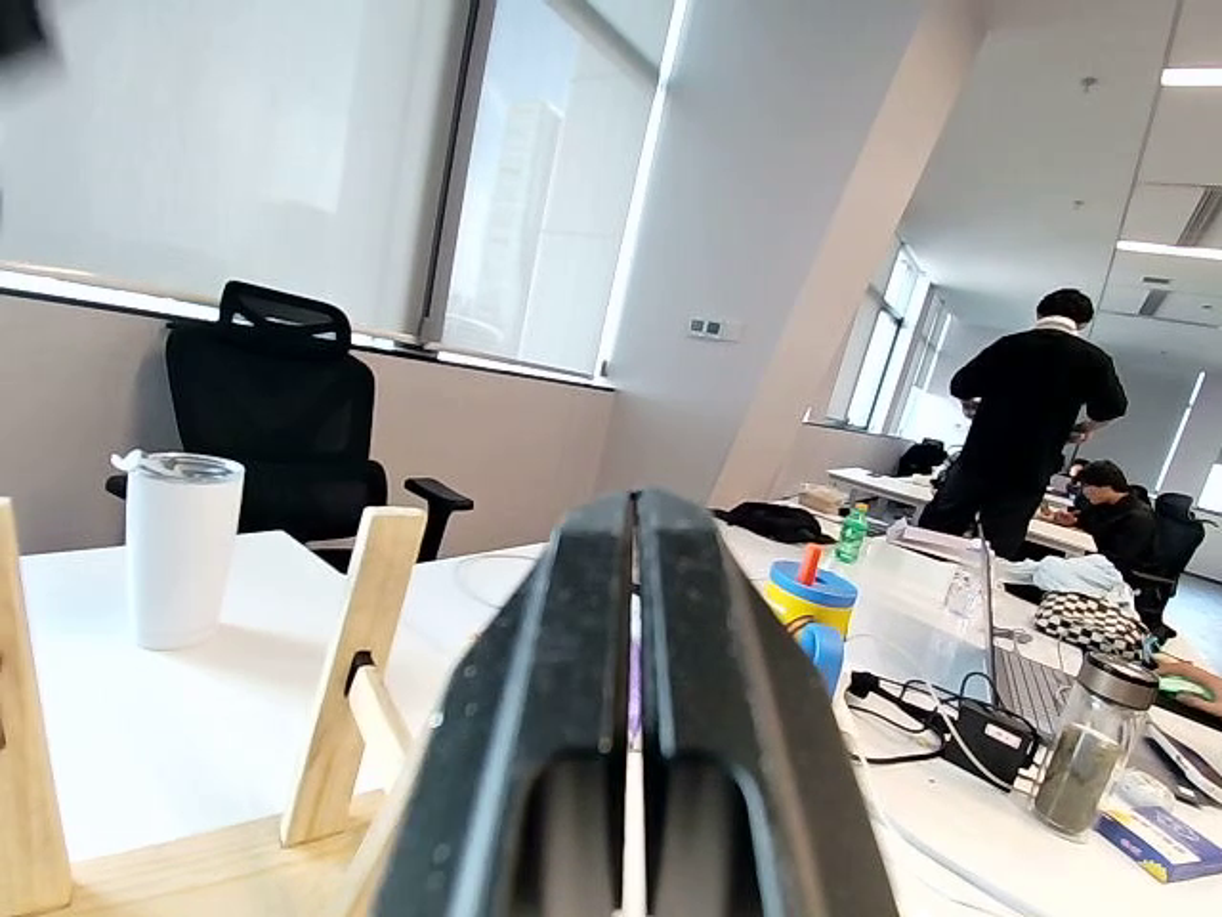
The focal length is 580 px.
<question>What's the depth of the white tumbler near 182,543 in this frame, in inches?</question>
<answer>Approximately 20.2in</answer>
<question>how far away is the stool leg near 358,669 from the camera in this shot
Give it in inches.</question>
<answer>Approximately 9.8in</answer>
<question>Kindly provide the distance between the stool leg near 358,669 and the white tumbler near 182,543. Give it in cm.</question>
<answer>Approximately 38.2cm</answer>
